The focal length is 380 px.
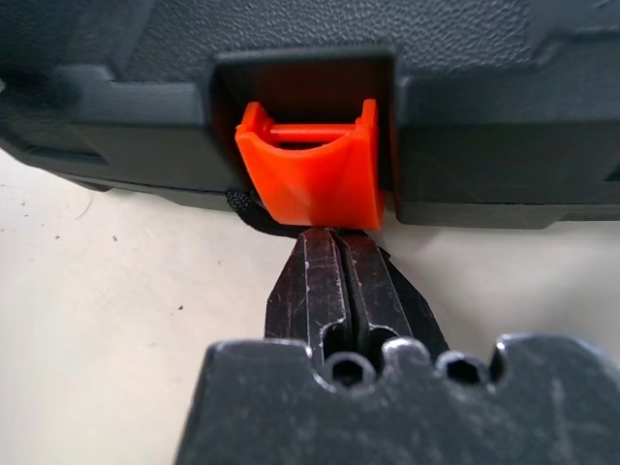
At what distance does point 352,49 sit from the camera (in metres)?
0.062

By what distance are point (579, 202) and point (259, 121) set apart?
65mm

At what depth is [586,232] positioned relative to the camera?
0.318 feet

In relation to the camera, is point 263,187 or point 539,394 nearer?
point 539,394

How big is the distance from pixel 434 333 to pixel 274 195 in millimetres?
40

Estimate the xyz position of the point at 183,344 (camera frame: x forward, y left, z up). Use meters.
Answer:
(0.115, 0.037, -0.034)

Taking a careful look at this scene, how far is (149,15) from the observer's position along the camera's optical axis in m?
0.076

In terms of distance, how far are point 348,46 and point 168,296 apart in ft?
0.304

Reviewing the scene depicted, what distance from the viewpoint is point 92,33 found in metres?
0.079

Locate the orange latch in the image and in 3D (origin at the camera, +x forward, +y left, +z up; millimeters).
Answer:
(313, 173), at (70, -1, 11)

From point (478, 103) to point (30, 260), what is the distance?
154 mm

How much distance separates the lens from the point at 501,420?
0.138 ft

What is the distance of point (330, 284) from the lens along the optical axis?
0.070 m

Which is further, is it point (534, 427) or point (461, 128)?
point (461, 128)

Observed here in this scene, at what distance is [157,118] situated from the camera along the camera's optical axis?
0.074 meters

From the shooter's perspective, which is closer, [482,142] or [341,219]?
[482,142]

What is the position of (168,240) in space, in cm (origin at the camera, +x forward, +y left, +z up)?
(12.7, 4.6, -0.3)

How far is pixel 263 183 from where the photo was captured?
77mm
